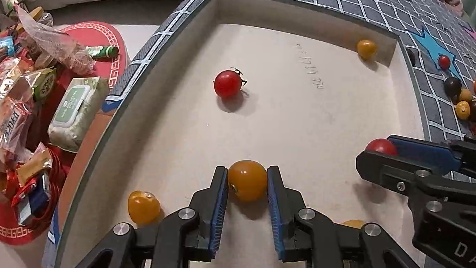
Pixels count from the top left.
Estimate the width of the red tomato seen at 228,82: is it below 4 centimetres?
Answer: Yes.
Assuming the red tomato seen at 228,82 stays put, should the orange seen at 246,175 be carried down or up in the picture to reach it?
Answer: up
